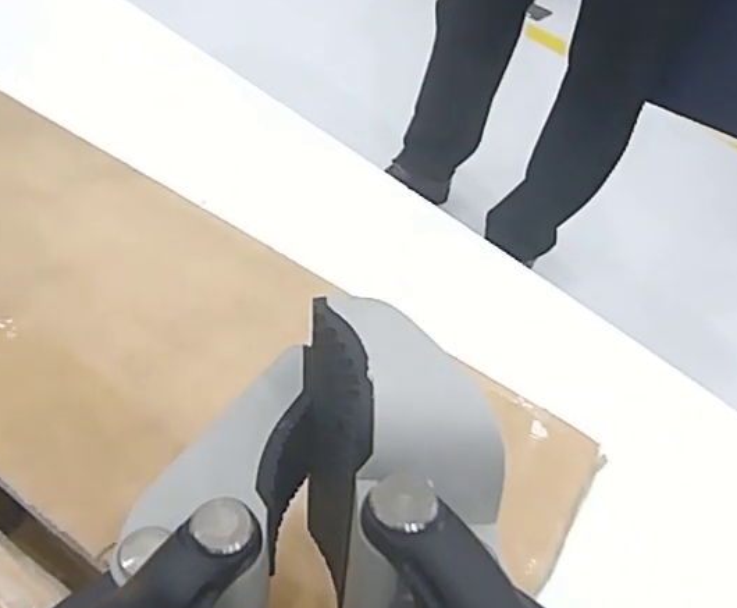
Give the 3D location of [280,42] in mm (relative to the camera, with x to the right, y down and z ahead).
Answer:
(-252, -702, 1826)

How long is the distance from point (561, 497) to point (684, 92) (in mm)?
1044

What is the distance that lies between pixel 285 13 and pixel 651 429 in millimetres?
1824

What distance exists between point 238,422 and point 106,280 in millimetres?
115

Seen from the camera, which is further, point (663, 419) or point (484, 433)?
point (663, 419)

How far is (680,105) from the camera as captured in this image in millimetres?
1074

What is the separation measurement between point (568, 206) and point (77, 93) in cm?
88.4

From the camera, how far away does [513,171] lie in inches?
63.75

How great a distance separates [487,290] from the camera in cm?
47.2

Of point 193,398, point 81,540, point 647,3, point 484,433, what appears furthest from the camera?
point 647,3

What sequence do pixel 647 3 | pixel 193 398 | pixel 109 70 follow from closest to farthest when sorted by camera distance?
pixel 193 398 → pixel 109 70 → pixel 647 3

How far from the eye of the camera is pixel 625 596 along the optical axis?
0.339m

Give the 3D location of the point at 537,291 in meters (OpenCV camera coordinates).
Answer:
(0.114, -0.008, 0.479)

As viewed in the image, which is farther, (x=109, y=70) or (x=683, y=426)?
(x=109, y=70)

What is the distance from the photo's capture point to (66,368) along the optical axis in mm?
173

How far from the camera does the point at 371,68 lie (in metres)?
1.819

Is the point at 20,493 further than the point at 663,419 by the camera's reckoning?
No

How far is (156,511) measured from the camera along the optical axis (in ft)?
0.286

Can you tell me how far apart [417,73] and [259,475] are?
1.875m

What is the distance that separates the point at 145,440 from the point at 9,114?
0.527 feet

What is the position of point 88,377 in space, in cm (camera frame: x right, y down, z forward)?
(-7.6, 2.0, 17.3)

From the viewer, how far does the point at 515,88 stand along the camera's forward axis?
6.201 feet

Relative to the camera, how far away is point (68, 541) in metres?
0.142
